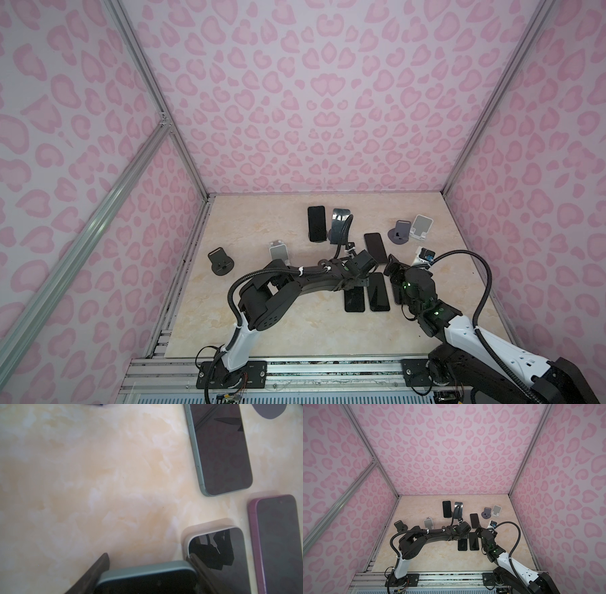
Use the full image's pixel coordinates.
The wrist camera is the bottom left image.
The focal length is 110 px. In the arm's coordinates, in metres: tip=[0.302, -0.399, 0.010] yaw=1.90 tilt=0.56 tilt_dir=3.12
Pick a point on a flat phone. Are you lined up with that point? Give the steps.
Flat phone: at (221, 449)
Spot straight below the gripper: (145, 557)
Offset right in the image ≈ 0.083 m
Offset up in the image ≈ 0.101 m
Image right, in the arm's axes = (cos(yaw), sin(yaw)) = (cos(1.90), sin(1.90)) = (-0.323, 0.946)
Image up, in the arm's axes = (-sin(yaw), cos(yaw)) = (-0.946, -0.323)
Move = offset right * image right + offset up * image up = 0.083 * (-0.323, 0.946) + 0.101 * (-0.946, -0.323) = (-0.122, 0.046) m
Target = tip + move = (0.302, -0.399) + (-0.122, 0.046) = (0.180, -0.353) m
Length of the move = sqrt((-0.122)^2 + 0.046^2) = 0.130 m
Lined up (within 0.02 m)? 0.130 >= 0.02, so no
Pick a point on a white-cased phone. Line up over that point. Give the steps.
White-cased phone: at (237, 552)
Spot straight below the gripper: (145, 557)
Offset right in the image ≈ 0.098 m
Offset up in the image ≈ -0.001 m
Image right, in the arm's axes = (cos(yaw), sin(yaw)) = (cos(1.90), sin(1.90)) = (-0.323, 0.946)
Image up, in the arm's axes = (-sin(yaw), cos(yaw)) = (-0.946, -0.323)
Move = offset right * image right + offset up * image up = 0.098 * (-0.323, 0.946) + (-0.001) * (-0.946, -0.323) = (-0.031, 0.093) m
Target = tip + move = (0.302, -0.399) + (-0.031, 0.093) = (0.271, -0.306) m
Length of the move = sqrt((-0.031)^2 + 0.093^2) = 0.098 m
Lined up to begin with (within 0.02 m)? 0.098 >= 0.02, so no
